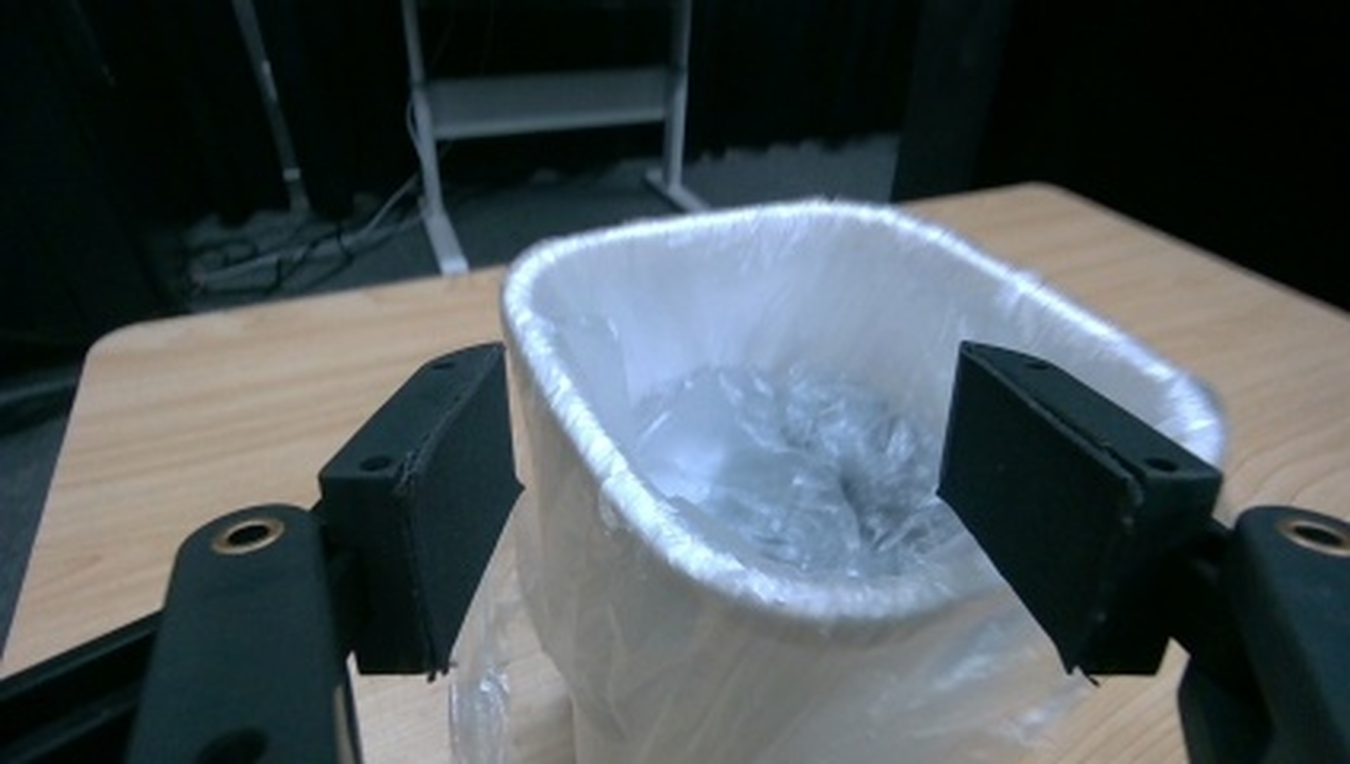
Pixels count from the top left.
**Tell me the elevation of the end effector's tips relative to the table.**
~16.1 centimeters

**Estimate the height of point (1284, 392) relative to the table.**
~0.0 centimeters

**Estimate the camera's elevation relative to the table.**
~23.4 centimeters

